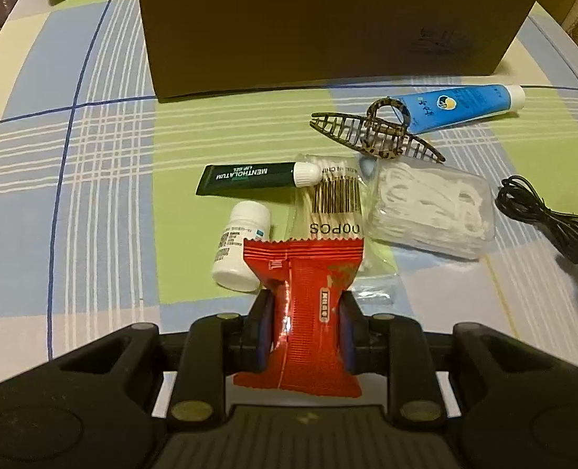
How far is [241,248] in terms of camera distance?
212 millimetres

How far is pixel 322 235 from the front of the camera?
0.738 ft

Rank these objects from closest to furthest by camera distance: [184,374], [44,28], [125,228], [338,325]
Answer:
1. [184,374]
2. [338,325]
3. [125,228]
4. [44,28]

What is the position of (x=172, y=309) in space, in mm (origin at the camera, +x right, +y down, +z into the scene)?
(-68, 44, 218)

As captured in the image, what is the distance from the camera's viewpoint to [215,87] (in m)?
0.294

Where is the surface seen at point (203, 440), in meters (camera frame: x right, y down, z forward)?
(-0.014, 0.033, 0.056)

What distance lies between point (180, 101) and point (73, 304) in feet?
0.581

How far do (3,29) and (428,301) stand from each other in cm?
51.2

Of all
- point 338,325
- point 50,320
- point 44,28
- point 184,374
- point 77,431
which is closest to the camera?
point 77,431

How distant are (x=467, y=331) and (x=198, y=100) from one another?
272 millimetres

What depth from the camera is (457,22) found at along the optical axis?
0.280 m

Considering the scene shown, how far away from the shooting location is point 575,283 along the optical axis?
0.822 feet

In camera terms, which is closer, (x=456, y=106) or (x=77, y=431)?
(x=77, y=431)

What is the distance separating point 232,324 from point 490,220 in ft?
0.685

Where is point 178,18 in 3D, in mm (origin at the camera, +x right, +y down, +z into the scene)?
(-76, -142, 225)

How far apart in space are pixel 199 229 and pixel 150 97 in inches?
5.13

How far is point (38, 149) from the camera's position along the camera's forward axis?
0.847 feet

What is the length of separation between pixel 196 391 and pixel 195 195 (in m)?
0.200

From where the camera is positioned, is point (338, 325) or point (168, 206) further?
point (168, 206)

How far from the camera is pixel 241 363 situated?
0.102m

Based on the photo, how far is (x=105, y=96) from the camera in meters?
0.288

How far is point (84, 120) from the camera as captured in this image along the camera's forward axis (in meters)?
0.275
